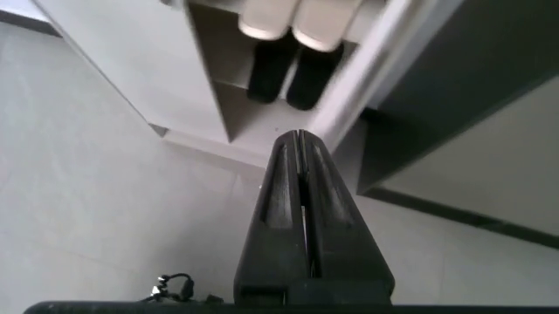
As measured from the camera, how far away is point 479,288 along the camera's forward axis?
0.973 m

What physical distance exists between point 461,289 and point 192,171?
1.023 metres

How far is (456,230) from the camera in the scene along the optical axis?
1.018 m

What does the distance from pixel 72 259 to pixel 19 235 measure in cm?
21.0

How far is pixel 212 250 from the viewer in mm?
972

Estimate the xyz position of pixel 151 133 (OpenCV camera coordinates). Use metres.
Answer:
(-0.466, -0.081, 1.061)

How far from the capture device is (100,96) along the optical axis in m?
1.106

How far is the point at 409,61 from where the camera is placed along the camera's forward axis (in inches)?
29.57

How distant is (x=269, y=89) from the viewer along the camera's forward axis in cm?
68.4

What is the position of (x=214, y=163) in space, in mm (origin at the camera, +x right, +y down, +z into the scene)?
(-222, 31, 1019)

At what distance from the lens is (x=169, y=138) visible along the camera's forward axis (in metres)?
1.057

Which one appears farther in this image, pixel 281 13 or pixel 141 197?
pixel 141 197

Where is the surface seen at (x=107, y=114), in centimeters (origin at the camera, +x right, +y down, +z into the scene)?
(-64.3, -15.3, 108.5)

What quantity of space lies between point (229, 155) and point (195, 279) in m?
0.435

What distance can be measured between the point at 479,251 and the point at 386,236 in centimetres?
34.1

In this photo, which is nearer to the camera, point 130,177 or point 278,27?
point 278,27

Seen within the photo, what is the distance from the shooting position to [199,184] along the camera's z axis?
39.88 inches

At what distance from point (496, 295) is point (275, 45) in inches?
43.38

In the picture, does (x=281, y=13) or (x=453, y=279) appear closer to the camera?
(x=281, y=13)

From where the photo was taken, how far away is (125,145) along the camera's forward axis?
105.1 centimetres

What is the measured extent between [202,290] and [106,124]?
70.3 cm
